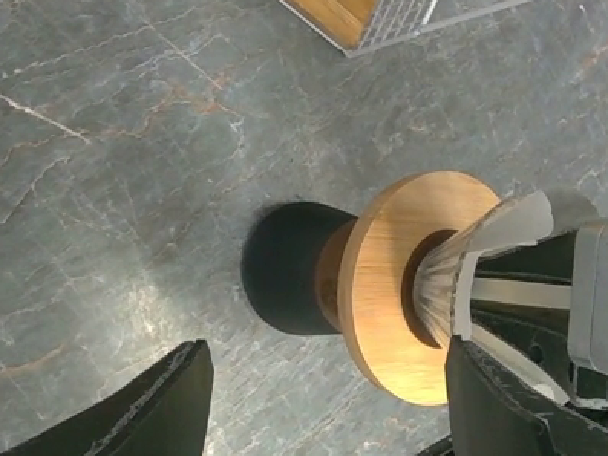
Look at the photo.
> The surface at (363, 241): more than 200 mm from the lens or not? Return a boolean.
True
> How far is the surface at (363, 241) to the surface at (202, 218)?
Roughly 146 mm
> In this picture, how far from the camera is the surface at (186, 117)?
Roughly 411 mm
